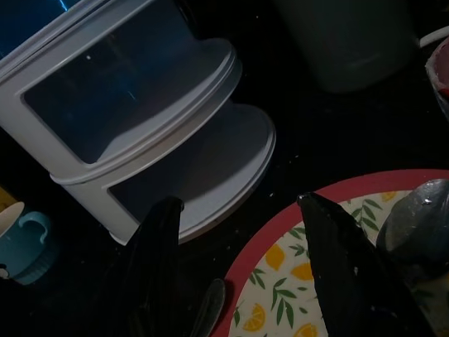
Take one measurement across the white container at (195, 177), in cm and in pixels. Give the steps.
Real span: about 19.9 cm
Edge pixels: (103, 224), (274, 138)
Apparent span = sqrt((274 - 103)^2 + (224 - 138)^2) = 191 px
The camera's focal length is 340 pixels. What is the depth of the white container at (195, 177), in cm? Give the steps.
Depth = focal length * real span / apparent span = 340 * 19.9 / 191 = 35.4 cm
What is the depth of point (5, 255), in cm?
39.8
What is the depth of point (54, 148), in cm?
27.4
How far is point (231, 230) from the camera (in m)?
0.313
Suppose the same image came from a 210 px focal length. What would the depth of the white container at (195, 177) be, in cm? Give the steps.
Depth = focal length * real span / apparent span = 210 * 19.9 / 191 = 21.9 cm
